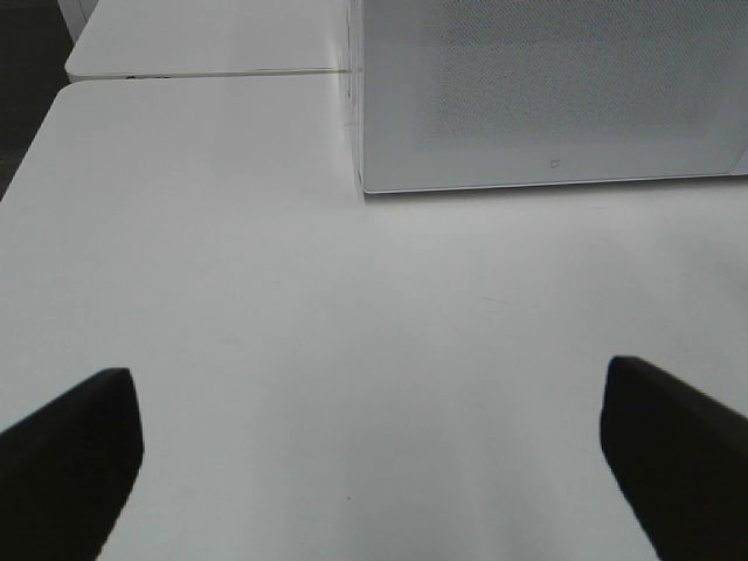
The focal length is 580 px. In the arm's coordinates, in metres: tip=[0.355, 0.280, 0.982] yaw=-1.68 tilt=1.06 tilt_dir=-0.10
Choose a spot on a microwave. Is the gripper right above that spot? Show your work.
Microwave: pixel (476, 94)
Going straight down, the gripper lands: below the picture
Gap right in the picture ≈ 0.083 m
Gap up in the picture ≈ 0.332 m
Picture right, in the arm's axes = (cos(yaw), sin(yaw)) = (cos(-1.68), sin(-1.68)) = (-0.109, -0.994)
Picture up, in the arm's axes = (-sin(yaw), cos(yaw)) = (0.994, -0.109)
Move = gap right * picture right + gap up * picture up = 0.083 * (-0.109, -0.994) + 0.332 * (0.994, -0.109) = (0.321, -0.119) m
Goal = tip + move = (0.355, 0.280) + (0.321, -0.119) = (0.676, 0.161) m
Distance to move = sqrt(0.321^2 + (-0.119)^2) = 0.342 m
Lined up (within 0.02 m)? 0.342 >= 0.02, so no
